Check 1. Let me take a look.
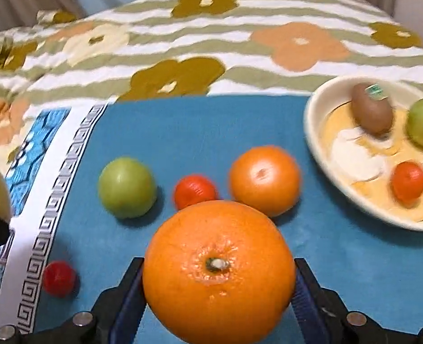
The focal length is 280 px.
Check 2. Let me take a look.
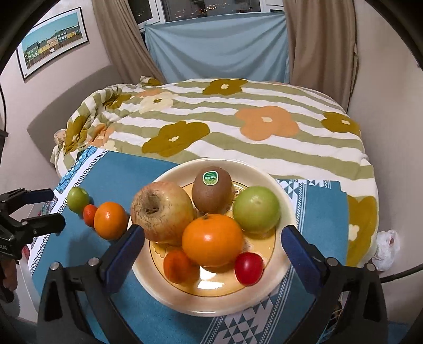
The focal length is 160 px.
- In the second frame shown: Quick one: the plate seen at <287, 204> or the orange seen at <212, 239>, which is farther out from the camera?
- the plate
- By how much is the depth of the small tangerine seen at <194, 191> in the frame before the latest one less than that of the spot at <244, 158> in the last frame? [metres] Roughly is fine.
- 0.32 m
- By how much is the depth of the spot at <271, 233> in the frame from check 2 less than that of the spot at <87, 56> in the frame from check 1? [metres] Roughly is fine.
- 0.66 m
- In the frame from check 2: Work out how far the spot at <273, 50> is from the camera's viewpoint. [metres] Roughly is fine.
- approx. 0.91 m
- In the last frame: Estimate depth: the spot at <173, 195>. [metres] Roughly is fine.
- approx. 0.16 m
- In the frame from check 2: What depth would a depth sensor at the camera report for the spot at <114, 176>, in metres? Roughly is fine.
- approx. 0.30 m
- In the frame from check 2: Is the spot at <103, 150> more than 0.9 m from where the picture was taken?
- no
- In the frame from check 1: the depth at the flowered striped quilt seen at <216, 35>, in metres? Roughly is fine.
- approx. 0.78 m
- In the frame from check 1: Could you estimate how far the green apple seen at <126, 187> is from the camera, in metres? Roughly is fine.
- approx. 0.21 m
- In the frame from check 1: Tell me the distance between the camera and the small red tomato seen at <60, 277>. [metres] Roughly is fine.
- approx. 0.19 m
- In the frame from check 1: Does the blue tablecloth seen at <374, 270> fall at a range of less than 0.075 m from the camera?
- no
